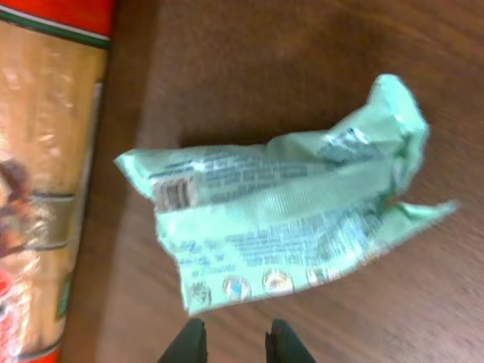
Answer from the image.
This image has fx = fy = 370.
Operator: Where does the green packet at (279, 213) sit, left or right, with respect to the gripper? Reply in plain English.
Robot: I'd say right.
Operator: Would moving the gripper 9.3 centimetres in its pointing direction leave it still before the green packet at (279, 213)? Answer yes or no.
Robot: no
Operator: how about the green packet at (279, 213), up or down from the gripper axis in the gripper cam? Reply in plain English.
Robot: It's up.
